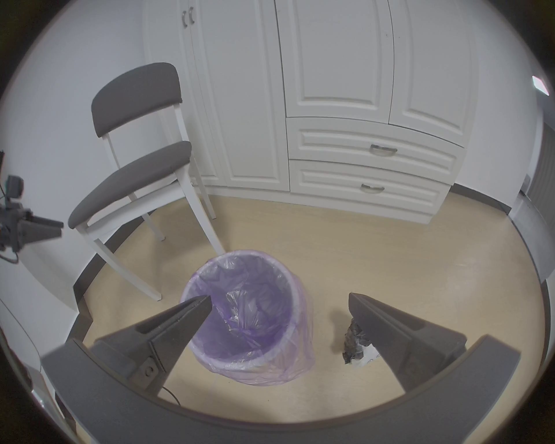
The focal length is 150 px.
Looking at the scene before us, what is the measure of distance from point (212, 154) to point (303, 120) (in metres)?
0.53

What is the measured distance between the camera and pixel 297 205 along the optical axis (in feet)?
2.73

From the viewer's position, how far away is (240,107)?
1.793ft

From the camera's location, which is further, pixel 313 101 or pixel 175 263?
pixel 175 263

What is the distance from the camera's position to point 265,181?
78.9cm

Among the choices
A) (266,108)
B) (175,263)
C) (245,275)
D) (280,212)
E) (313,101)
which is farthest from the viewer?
(280,212)

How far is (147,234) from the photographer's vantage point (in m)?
0.77

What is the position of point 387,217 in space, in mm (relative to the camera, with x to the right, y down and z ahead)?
(582, -25, 688)

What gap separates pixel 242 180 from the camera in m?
0.83

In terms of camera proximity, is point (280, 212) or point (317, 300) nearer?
point (317, 300)

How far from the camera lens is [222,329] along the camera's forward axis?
28.2 centimetres

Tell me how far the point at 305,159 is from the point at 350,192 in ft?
0.87

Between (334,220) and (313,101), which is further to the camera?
(334,220)

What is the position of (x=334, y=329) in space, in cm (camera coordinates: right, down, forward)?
(16.8, 32.0, 37.2)

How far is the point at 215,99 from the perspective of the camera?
53.7 cm

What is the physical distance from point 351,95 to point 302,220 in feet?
1.88

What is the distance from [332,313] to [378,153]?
24.10 inches

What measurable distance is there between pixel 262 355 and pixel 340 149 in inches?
26.63

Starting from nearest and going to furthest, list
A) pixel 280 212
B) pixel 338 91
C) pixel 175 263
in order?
pixel 338 91 < pixel 175 263 < pixel 280 212

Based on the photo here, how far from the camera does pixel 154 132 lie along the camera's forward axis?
0.80 meters

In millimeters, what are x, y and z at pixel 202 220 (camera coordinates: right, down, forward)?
(-204, -6, 381)

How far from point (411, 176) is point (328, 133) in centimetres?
41.0

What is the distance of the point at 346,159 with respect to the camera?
56.5 cm
